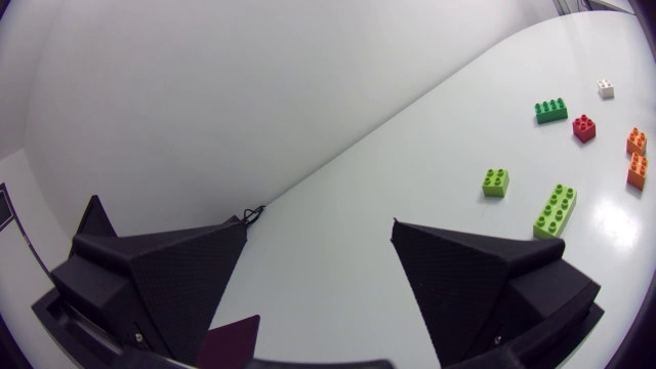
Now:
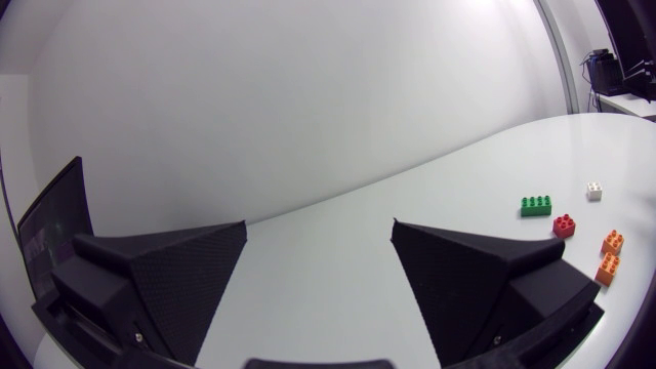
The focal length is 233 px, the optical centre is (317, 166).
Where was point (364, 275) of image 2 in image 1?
[390, 220]
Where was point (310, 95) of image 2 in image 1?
[292, 58]
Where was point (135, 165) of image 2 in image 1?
[147, 181]
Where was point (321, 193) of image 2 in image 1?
[331, 149]
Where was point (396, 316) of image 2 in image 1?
hidden
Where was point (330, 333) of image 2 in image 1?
[368, 288]
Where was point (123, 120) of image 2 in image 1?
[122, 144]
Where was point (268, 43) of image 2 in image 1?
[235, 21]
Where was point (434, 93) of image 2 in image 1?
[416, 23]
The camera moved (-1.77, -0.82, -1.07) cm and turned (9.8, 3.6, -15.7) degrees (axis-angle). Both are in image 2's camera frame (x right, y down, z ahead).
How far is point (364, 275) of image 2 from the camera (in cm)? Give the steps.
Same point in image 1: (390, 220)
Lens distortion: too large to triangulate
Depth ~ 34.6 cm
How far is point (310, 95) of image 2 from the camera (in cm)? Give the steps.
Same point in image 1: (292, 58)
Lens distortion: too large to triangulate
Depth ~ 74.0 cm
